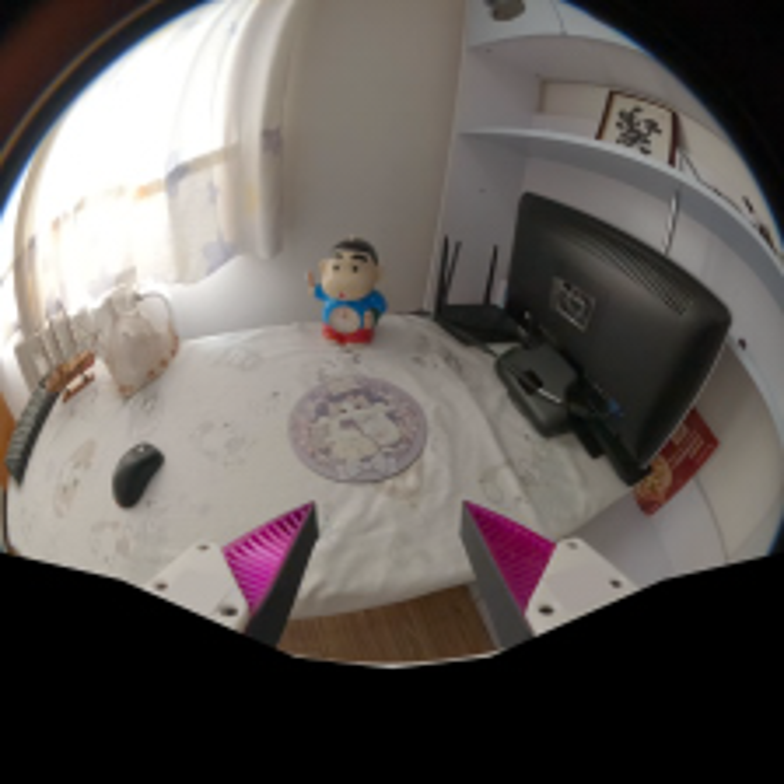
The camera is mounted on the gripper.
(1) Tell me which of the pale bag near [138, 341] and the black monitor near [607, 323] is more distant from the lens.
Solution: the pale bag
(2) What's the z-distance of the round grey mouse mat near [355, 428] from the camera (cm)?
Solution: It's roughly 48.8 cm from the lens.
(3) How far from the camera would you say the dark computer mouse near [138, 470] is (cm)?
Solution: It's about 32.8 cm away.
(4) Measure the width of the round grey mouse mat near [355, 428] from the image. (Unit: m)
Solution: Approximately 0.224 m.
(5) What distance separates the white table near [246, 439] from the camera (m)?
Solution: Somewhere near 0.444 m.
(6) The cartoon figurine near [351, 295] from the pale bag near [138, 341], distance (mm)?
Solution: It comes to 453 mm.
